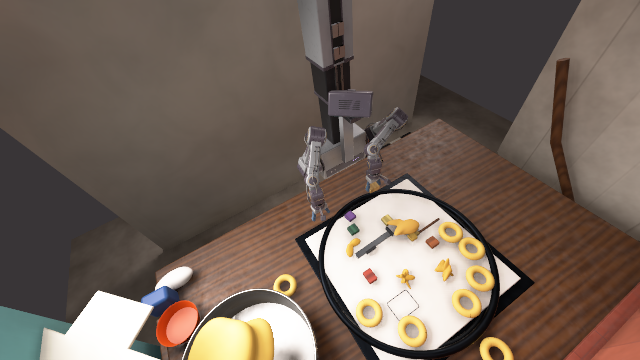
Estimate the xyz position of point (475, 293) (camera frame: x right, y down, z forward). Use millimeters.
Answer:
(777, 567, 1304)

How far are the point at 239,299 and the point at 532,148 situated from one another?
2.408 meters

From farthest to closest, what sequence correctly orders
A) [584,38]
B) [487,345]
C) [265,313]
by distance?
[584,38]
[265,313]
[487,345]

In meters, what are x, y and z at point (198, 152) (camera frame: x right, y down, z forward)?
(-0.979, -0.221, 2.103)

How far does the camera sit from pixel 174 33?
1537 millimetres

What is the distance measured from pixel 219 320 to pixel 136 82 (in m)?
1.462

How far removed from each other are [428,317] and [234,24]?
2014 mm

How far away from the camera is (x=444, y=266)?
4.481 ft

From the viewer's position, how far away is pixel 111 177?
187.3 cm

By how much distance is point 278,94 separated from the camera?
2.146 meters

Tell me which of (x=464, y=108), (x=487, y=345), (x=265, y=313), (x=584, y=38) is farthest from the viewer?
(x=464, y=108)

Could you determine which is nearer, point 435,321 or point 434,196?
point 435,321

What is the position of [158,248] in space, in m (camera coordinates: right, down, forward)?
(-1.628, 0.690, 2.632)

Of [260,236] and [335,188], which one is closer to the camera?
[260,236]

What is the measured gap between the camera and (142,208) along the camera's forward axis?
7.091 ft

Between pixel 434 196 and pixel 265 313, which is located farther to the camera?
pixel 434 196

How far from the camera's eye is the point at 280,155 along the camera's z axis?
2584 mm

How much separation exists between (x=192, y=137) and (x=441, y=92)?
3342mm

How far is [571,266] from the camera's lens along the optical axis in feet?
4.459

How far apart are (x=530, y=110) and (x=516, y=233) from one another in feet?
3.489

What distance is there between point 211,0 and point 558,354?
2.501 m

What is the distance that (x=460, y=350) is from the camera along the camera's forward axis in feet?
3.805

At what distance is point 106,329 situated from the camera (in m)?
0.888
